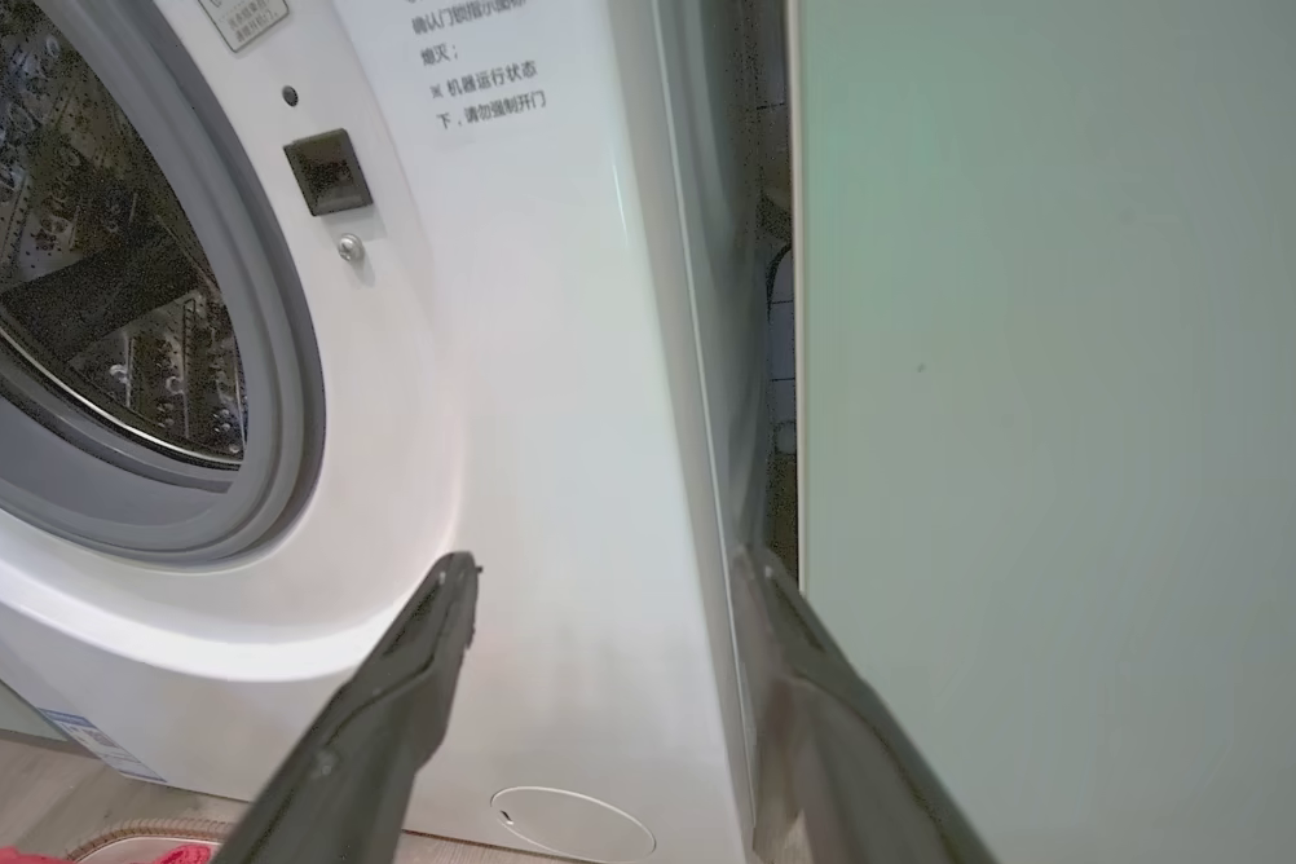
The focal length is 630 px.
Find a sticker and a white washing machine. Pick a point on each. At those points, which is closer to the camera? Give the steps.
Sticker: at (79, 728), depth ≈ 53.8 cm
White washing machine: at (269, 314), depth ≈ 23.1 cm
Depths: 23.1 < 53.8
Closer: white washing machine
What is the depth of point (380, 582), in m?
0.320
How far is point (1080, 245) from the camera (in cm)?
15.0
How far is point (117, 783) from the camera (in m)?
0.640
